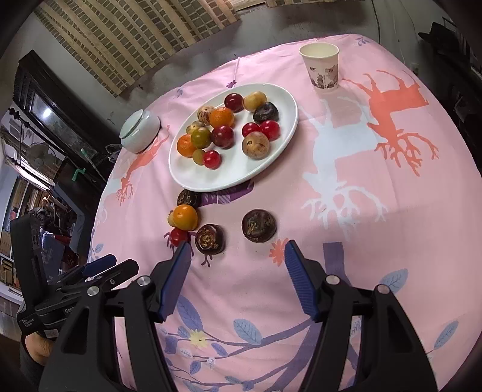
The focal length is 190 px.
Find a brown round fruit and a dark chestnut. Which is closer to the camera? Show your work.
Brown round fruit: at (255, 144), depth ≈ 25.5 cm
Dark chestnut: at (258, 223), depth ≈ 22.3 cm
Compare the depths: 22.3 < 25.5
Closer to the camera: dark chestnut
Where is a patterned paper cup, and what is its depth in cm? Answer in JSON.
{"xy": [322, 74], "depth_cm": 24.6}
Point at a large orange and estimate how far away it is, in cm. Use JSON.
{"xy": [221, 116], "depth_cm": 31.4}
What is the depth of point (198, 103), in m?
0.45
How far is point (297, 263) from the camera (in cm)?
9.6
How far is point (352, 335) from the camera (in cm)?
13.2
